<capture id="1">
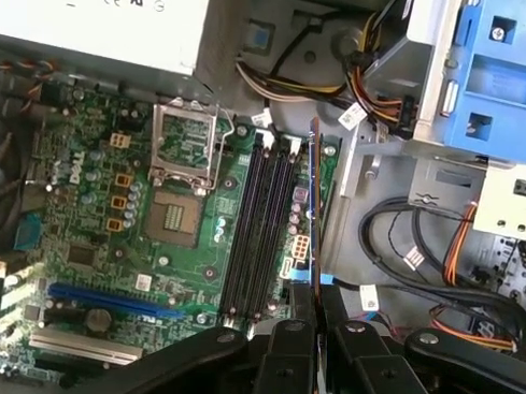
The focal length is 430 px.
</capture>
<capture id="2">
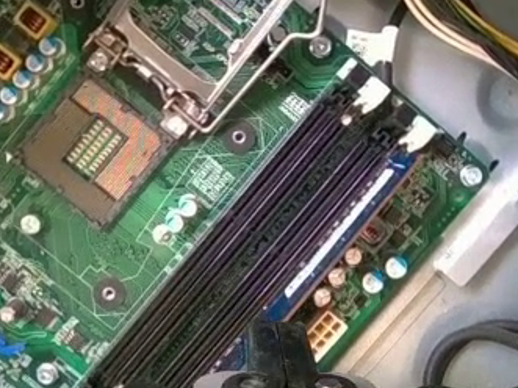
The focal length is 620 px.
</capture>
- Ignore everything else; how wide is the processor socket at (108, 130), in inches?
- I'd say 1.6 inches.
